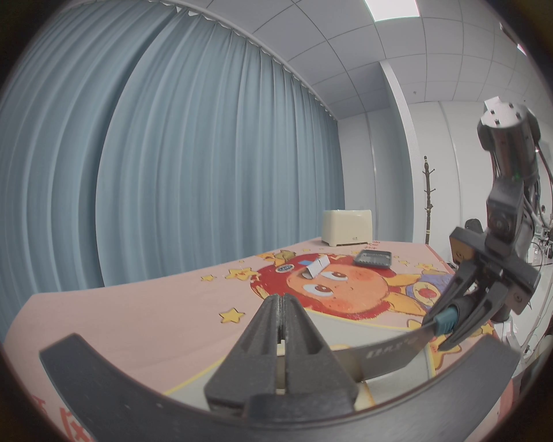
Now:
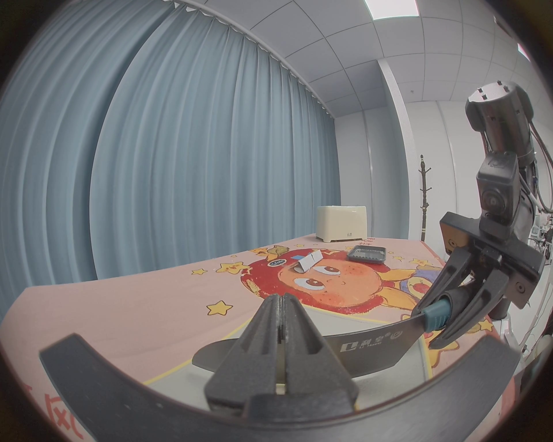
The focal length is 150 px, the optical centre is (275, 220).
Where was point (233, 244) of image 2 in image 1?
[239, 247]
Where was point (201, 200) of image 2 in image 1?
[206, 204]
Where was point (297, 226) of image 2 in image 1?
[302, 228]
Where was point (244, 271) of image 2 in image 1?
[253, 277]
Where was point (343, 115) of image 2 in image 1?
[346, 117]
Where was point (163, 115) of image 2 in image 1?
[168, 119]
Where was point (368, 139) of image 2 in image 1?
[371, 141]
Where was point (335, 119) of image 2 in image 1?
[338, 121]
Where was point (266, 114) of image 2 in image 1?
[270, 117]
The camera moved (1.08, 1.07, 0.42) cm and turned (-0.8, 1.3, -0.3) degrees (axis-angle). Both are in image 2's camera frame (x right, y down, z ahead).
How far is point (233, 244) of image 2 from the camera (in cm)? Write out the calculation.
Match in image 1: (239, 247)
Lens distortion: small
Corrected for the turn = (239, 247) rotated by (0.8, -1.3, 0.3) degrees = (235, 245)
Disparity in x = 235 - 233 = 2 px, too small to triangulate
Estimated depth ≈ 102.3 cm
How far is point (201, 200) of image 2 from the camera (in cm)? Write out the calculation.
Match in image 1: (206, 204)
Lens distortion: small
Corrected for the turn = (206, 204) rotated by (0.8, -1.3, 0.3) degrees = (202, 201)
Disparity in x = 202 - 201 = 1 px, too small to triangulate
Estimated depth ≈ 84.7 cm
